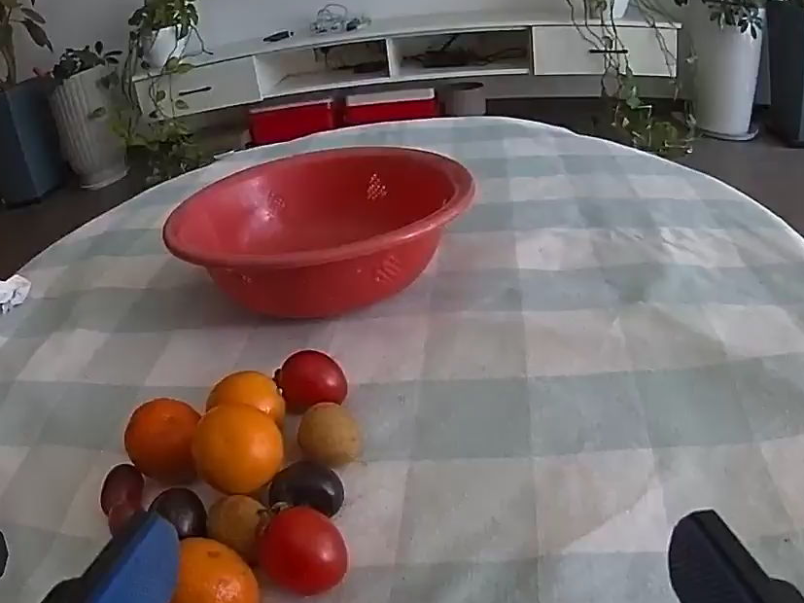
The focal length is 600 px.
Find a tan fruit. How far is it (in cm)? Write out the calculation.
Pixel: (331, 436)
Edge pixels: (300, 422), (361, 446)
Size in pixels = √((361 - 300)² + (446 - 422)²) = 66 px
True size ≈ 2.8 cm
Depth = focal length · true size / size in pixels = 600 · 2.8 / 66 = 25.5 cm
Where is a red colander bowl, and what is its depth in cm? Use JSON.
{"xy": [276, 261], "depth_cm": 28.7}
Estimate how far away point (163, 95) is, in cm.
196.3
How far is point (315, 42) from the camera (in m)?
1.895
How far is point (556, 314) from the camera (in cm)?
33.3
